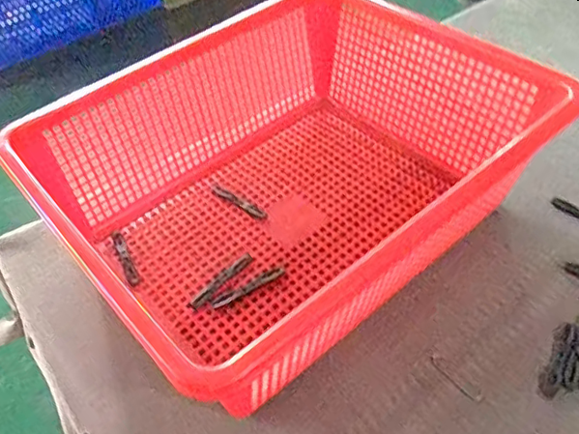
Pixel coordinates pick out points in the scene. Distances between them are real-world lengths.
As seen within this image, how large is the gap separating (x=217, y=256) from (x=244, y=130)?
0.171 m

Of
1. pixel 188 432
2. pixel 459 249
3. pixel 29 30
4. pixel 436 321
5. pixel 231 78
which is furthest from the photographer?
pixel 29 30

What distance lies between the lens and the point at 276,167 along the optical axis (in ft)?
1.913

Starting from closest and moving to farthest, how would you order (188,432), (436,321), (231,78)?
(188,432), (436,321), (231,78)

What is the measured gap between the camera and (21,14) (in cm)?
239.0

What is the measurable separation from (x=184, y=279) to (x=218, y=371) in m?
0.211

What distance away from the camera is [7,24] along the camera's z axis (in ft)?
7.891

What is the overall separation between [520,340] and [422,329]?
0.073m

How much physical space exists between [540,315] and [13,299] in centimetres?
44.7

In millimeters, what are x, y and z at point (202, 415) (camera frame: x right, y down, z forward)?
(-63, 143, 395)

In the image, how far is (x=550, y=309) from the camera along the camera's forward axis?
1.476 feet

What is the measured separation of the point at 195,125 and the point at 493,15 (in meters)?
0.480

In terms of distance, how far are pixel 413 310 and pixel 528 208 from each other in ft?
0.545

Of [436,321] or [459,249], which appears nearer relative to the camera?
[436,321]

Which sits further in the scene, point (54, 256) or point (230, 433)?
point (54, 256)

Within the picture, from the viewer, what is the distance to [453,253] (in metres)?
0.489

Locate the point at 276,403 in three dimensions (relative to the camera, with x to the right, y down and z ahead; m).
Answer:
(-0.009, 0.137, 0.403)

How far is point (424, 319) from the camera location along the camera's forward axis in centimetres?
44.6

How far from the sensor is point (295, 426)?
0.391 metres

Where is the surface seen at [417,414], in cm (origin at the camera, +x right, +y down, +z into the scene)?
(9.1, 14.1, 39.7)

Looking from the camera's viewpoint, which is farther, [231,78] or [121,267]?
[231,78]

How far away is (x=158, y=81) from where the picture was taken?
0.527 meters

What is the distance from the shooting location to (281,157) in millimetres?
591
